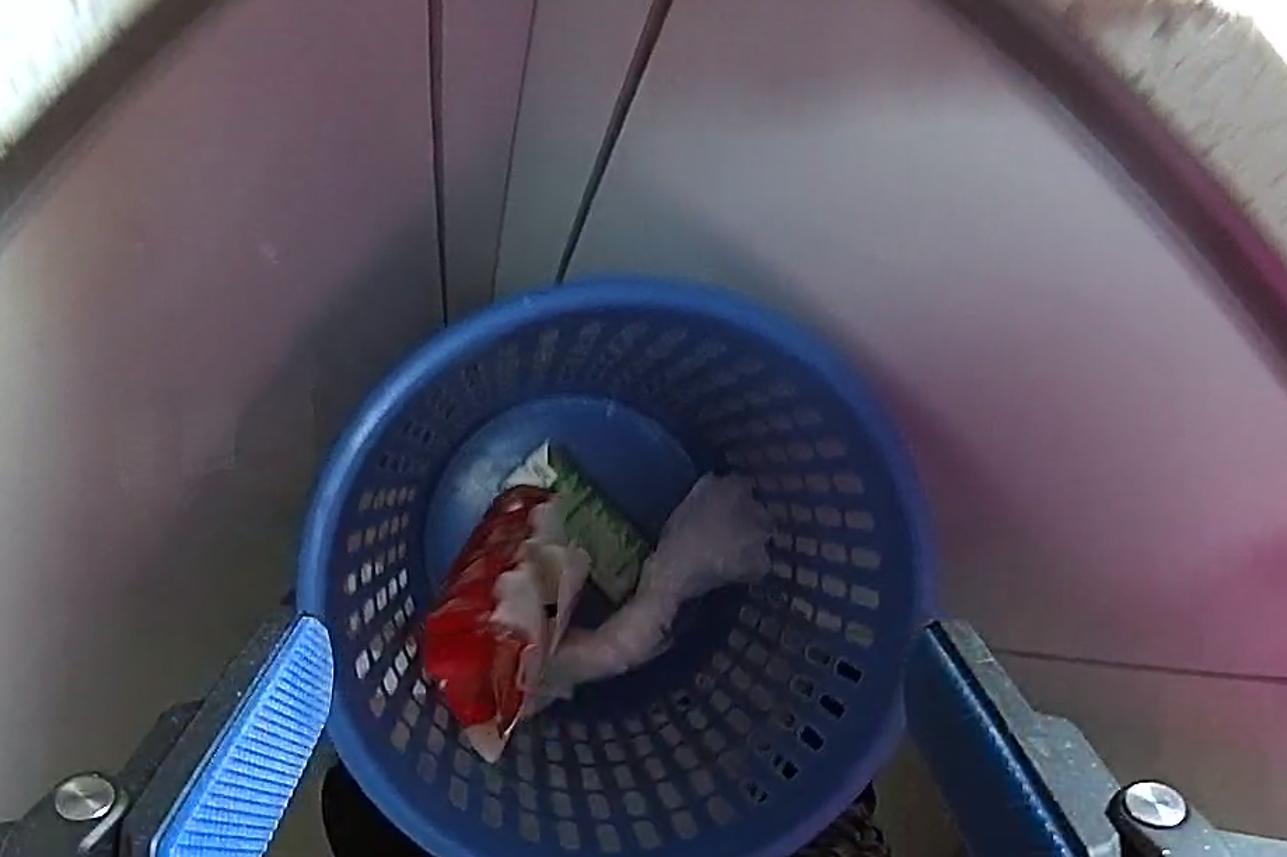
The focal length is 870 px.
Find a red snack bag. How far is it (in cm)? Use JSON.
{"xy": [516, 577], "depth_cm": 45.1}
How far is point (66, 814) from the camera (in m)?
0.066
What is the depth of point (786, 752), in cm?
37.8
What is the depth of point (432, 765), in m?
0.348
